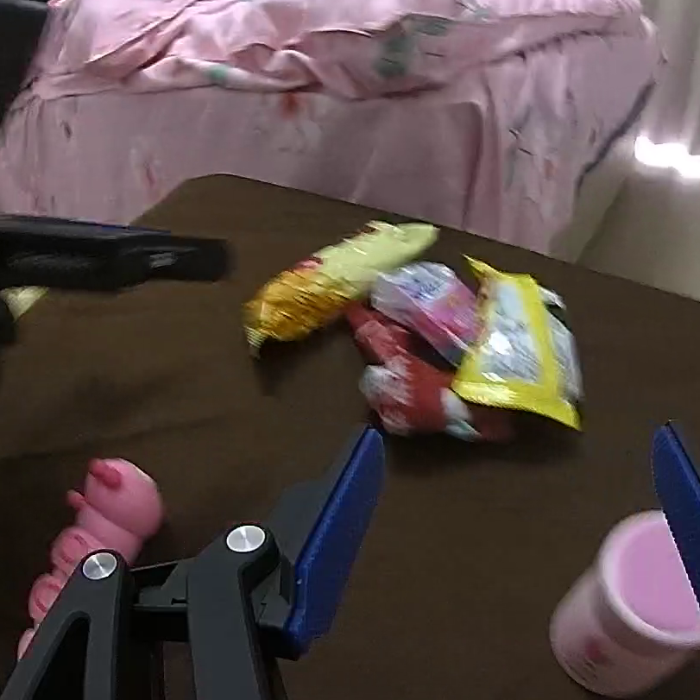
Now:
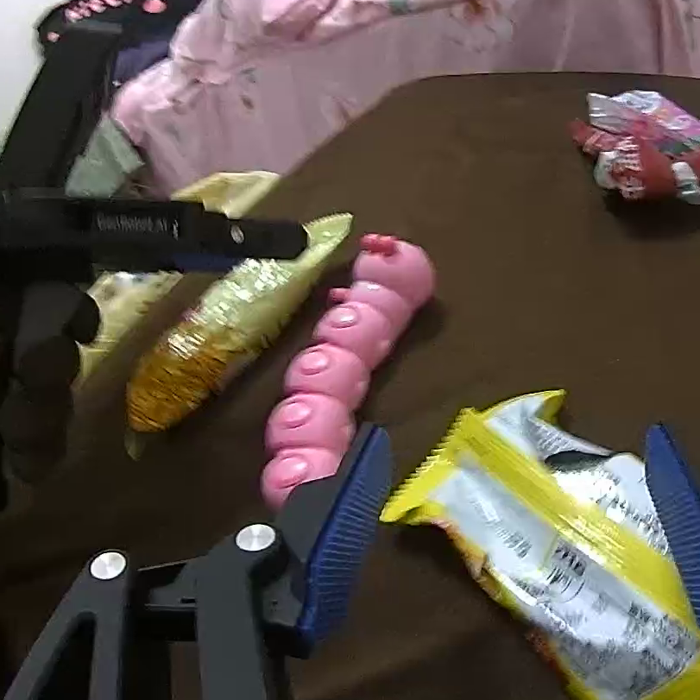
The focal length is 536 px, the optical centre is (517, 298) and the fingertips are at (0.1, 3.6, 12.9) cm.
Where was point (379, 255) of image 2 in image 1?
[105, 487]
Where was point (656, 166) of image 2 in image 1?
[425, 394]
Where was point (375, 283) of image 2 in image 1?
[102, 515]
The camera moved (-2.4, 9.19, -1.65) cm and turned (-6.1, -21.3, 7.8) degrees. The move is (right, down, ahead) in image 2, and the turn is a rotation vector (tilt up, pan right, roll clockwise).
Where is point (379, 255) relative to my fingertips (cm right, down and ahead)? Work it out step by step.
In image 1: (105, 487)
Lens distortion: too large to triangulate
Estimated depth ≈ 22.9 cm
Right of the camera ≈ -6.1 cm
Down from the camera ≈ -1.9 cm
From the fingertips = (right, down, depth) − fingertips = (-6.1, -1.9, 22.9) − (0.1, 3.6, 12.9) = (-6.2, -5.5, 10.0) cm
Would closing now pinch that exact spot? no
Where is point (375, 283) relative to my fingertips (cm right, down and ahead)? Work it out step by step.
In image 1: (102, 515)
Lens distortion: too large to triangulate
Estimated depth ≈ 22.8 cm
Right of the camera ≈ -6.2 cm
Down from the camera ≈ -0.7 cm
From the fingertips = (right, down, depth) − fingertips = (-6.2, -0.7, 22.8) − (0.1, 3.6, 12.9) = (-6.3, -4.3, 9.9) cm
Would closing now pinch that exact spot? no
